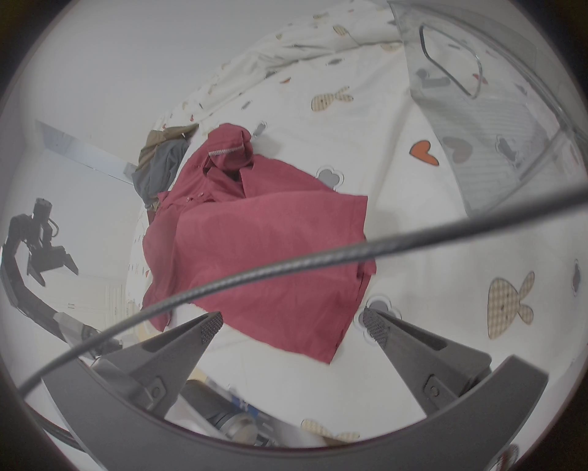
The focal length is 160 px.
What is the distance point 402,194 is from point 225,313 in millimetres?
280

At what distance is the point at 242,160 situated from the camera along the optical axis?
250mm

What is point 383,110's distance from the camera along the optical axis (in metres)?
0.176

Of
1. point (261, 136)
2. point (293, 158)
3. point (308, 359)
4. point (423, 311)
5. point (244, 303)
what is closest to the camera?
point (423, 311)

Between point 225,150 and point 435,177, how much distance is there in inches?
11.18

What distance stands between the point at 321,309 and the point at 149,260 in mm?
446

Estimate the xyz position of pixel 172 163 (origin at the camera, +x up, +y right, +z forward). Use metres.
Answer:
(0.291, -0.487, 0.505)

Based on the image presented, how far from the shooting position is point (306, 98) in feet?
0.863

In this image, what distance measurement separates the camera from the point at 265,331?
0.176 m

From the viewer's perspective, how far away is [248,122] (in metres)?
0.344

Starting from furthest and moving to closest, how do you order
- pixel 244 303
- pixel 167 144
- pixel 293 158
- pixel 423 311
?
pixel 167 144 → pixel 293 158 → pixel 244 303 → pixel 423 311

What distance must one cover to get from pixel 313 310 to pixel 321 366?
7.1 cm

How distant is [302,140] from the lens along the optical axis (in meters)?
0.238

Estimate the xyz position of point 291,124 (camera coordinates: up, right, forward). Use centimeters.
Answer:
(21.1, -0.5, 26.2)

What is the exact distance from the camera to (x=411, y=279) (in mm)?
128

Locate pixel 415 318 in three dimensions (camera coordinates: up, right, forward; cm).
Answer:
(-7.8, 11.5, 11.7)

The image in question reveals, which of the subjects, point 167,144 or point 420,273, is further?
point 167,144

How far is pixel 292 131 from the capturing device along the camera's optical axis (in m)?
0.255

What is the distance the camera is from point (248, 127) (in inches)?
13.19

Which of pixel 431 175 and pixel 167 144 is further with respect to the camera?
pixel 167 144

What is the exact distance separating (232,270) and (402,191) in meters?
0.239

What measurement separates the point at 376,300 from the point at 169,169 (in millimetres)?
769

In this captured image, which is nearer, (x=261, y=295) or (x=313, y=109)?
(x=261, y=295)
